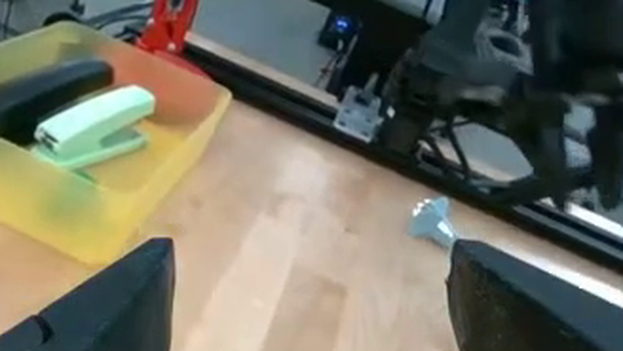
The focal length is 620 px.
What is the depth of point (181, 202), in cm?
53.1
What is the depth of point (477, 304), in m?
0.09
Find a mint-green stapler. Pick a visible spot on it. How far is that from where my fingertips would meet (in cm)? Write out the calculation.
Where the fingertips would meet: at (307, 258), depth ≈ 11.0 cm
Mint-green stapler: at (86, 135), depth ≈ 50.7 cm
Ahead = object depth - fingertip depth = 50.7 - 11.0 = 39.7 cm
Right of the fingertips ≈ -14.5 cm
Down from the fingertips ≈ -3.2 cm
Straight-line distance = √(ahead² + right² + down²) = √(39.7² + (-14.5)² + (-3.2)²) = 42.4 cm
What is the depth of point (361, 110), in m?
0.85
